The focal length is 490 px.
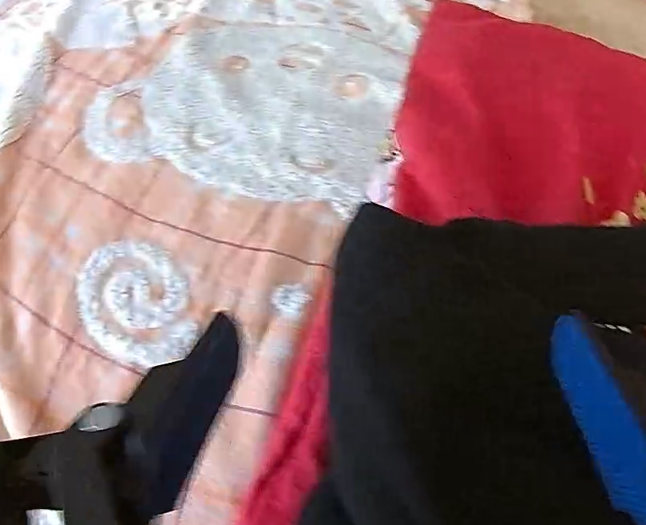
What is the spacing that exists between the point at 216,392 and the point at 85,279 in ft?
0.550

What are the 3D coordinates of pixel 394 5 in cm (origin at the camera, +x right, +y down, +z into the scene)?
(6.0, -23.0, 39.6)

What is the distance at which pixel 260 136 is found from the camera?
0.295m

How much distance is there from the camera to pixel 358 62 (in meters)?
0.344

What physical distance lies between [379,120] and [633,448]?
273mm

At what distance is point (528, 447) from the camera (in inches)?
5.26

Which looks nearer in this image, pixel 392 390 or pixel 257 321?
pixel 392 390

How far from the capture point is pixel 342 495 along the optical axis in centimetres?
15.1

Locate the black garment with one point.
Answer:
(477,407)

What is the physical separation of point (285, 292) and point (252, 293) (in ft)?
0.052

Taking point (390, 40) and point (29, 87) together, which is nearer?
point (29, 87)

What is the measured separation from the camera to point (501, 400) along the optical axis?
0.141 m

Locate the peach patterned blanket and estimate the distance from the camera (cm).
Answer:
[78, 134], 28.7 cm

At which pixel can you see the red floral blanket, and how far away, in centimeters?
(596, 117), 29.6 centimeters

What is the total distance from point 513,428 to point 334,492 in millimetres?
64

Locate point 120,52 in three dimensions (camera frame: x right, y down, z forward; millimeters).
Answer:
(-165, -157, 339)

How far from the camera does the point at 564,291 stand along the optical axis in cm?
21.4

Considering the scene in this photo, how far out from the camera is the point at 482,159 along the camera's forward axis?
0.838 ft

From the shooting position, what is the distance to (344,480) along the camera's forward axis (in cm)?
14.9
